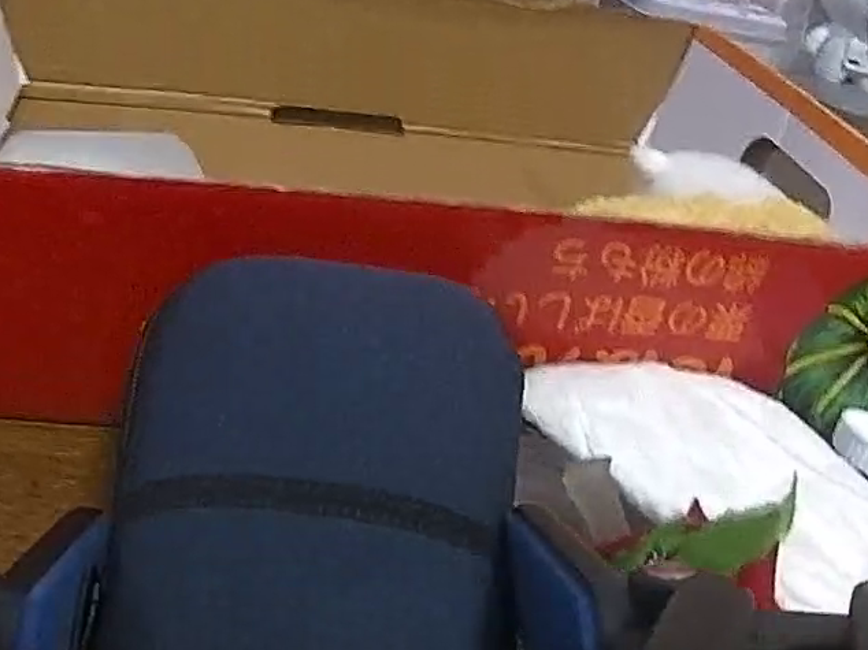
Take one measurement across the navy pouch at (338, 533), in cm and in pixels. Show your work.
Physical span ≈ 5.5 cm
Endpoints: (108, 533), (507, 533)
Apparent span = 507 − 108 = 399 px
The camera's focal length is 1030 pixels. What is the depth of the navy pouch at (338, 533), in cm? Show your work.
Distance from the camera = focal length × physical span ÷ apparent span = 1030 × 5.5 ÷ 399 = 14.2 cm
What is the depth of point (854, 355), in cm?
25.6
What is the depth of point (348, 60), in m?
0.439
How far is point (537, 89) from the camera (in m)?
0.452
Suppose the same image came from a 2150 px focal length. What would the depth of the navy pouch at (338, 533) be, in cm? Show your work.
Distance from the camera = focal length × physical span ÷ apparent span = 2150 × 5.5 ÷ 399 = 29.6 cm
